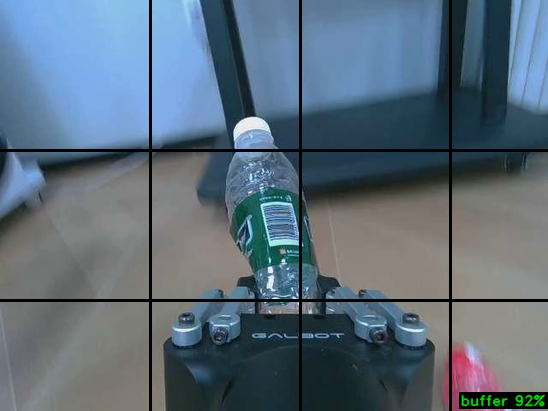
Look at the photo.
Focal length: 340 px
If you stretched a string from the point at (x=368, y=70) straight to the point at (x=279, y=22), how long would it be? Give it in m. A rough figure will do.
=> 0.28m
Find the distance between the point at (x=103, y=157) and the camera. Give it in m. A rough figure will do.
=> 1.10m
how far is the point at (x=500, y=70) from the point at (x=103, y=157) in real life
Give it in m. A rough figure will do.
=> 1.10m
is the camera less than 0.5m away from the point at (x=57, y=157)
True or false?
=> false
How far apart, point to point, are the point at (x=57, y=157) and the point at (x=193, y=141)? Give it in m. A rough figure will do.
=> 0.48m
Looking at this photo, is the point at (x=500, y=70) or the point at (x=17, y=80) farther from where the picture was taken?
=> the point at (x=17, y=80)
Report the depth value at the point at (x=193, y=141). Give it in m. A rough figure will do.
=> 1.06m
